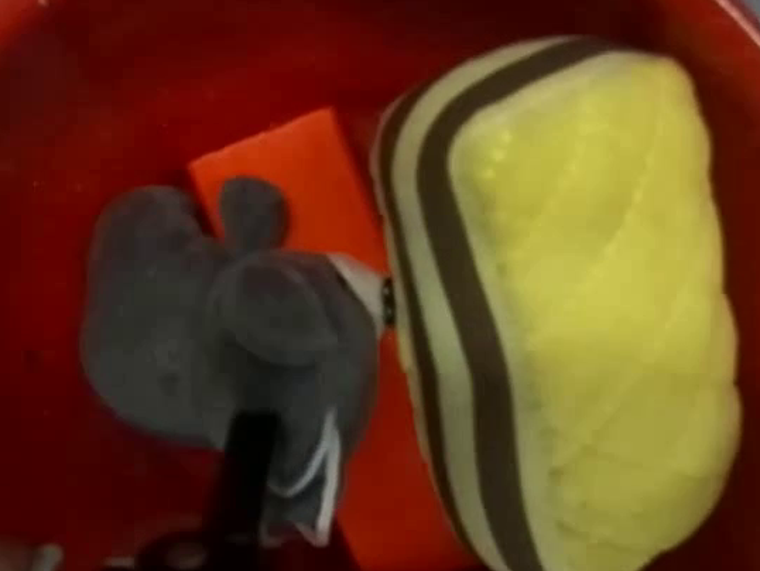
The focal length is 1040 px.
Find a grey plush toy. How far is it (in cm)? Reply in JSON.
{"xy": [235, 327], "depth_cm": 15.5}
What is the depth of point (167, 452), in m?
0.204
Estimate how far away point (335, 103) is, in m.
0.187
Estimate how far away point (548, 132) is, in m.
0.145
